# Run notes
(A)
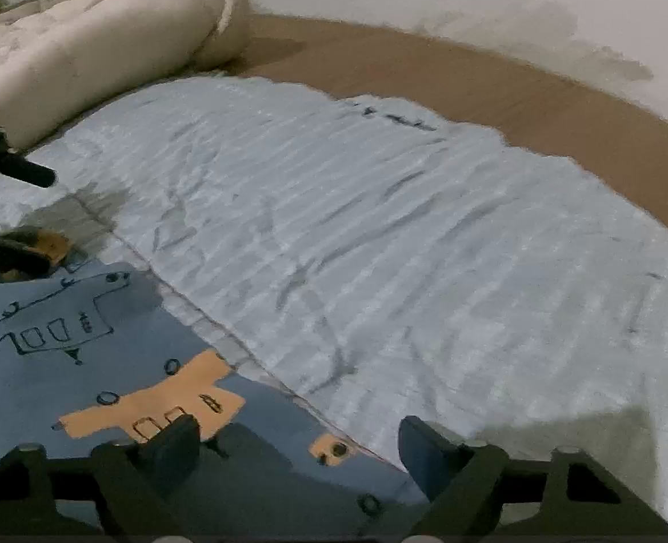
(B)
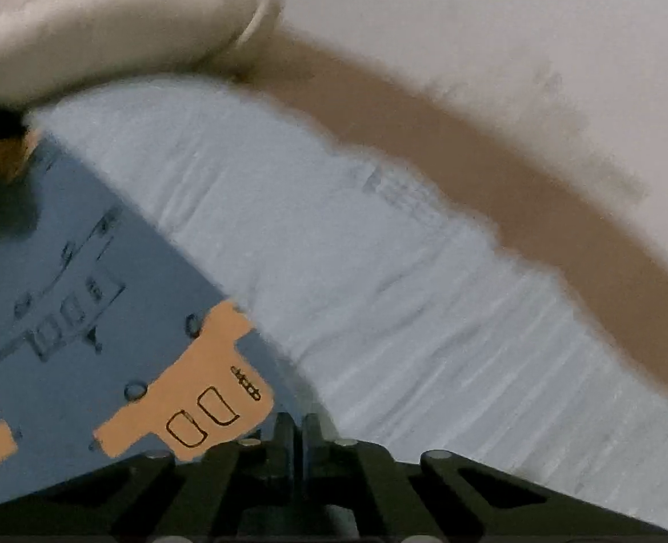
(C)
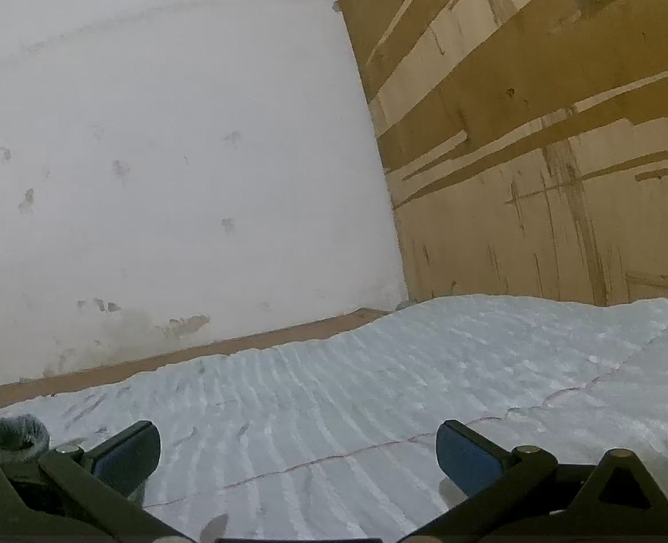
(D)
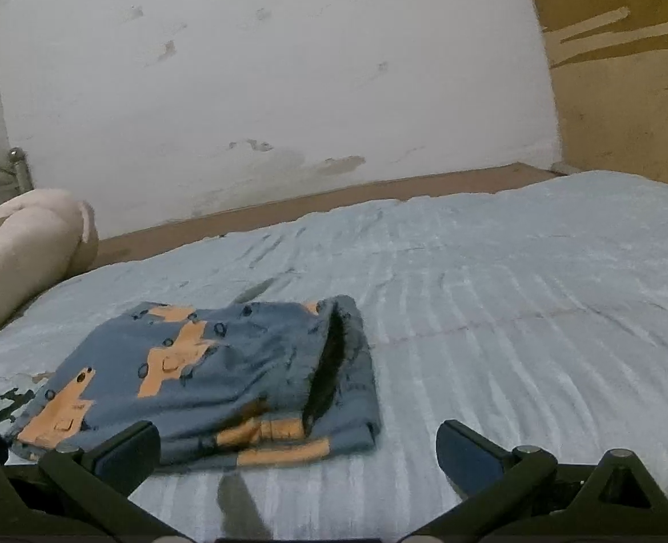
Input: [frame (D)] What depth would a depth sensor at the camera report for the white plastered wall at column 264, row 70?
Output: 1.424 m.
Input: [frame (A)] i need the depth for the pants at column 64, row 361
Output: 0.164 m.
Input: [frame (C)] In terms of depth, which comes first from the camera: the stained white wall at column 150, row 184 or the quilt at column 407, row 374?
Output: The quilt.
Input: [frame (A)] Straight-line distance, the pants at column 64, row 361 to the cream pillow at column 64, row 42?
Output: 0.543 m.
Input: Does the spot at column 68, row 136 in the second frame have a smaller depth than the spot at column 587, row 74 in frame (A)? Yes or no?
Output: Yes.
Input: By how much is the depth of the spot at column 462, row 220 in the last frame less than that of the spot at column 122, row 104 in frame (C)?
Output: 0.881 m.
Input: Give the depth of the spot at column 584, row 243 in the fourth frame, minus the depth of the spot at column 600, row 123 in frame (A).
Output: -0.218 m.
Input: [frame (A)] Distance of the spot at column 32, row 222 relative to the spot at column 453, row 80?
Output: 0.713 m.
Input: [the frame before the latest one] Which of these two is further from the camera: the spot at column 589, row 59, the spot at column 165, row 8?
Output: The spot at column 165, row 8.
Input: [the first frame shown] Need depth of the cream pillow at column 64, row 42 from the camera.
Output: 0.459 m.
